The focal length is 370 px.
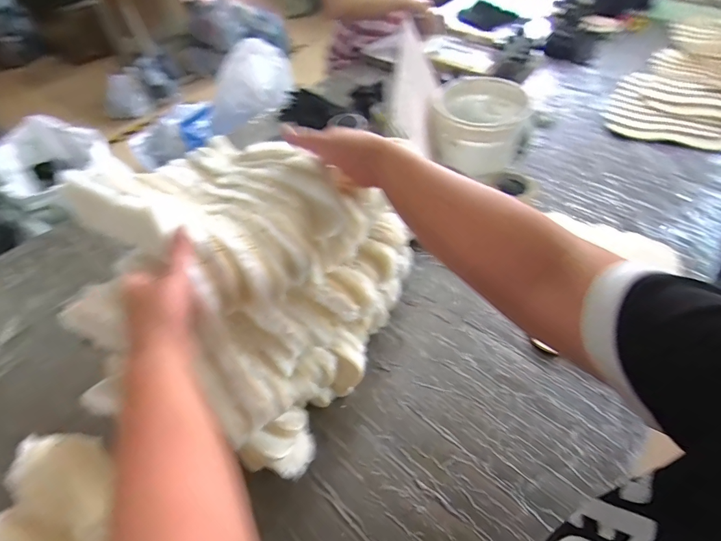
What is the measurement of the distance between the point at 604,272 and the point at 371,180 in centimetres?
25.1

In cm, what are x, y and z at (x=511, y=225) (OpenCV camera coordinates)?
(13.1, -4.0, 32.8)

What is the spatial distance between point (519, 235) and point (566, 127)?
3.280 ft

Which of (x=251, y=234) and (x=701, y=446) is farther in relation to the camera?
(x=251, y=234)

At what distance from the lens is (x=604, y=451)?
56.0 cm

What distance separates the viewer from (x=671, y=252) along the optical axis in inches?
31.65

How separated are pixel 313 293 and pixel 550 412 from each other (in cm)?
43.6

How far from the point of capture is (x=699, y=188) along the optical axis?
2.937 feet

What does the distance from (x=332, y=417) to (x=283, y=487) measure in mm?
126

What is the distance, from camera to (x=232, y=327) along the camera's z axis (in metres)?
0.44

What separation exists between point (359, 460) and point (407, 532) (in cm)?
11.3

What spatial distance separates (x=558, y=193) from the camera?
3.075ft

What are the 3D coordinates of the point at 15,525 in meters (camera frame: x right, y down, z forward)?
(-0.424, 0.312, 0.450)

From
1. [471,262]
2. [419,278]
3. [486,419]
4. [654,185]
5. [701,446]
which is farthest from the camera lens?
[654,185]

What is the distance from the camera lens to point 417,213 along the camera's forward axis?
376 millimetres

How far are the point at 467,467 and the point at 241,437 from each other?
1.133 feet

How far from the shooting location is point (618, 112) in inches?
43.32

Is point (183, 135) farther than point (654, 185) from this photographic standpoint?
Yes

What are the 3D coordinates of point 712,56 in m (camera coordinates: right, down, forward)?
(1.084, -0.661, 1.177)

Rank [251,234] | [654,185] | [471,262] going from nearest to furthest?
[471,262], [251,234], [654,185]

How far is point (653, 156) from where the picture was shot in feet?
3.28

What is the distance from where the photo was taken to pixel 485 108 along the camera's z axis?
0.91 m

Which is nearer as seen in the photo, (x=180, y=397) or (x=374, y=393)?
(x=180, y=397)
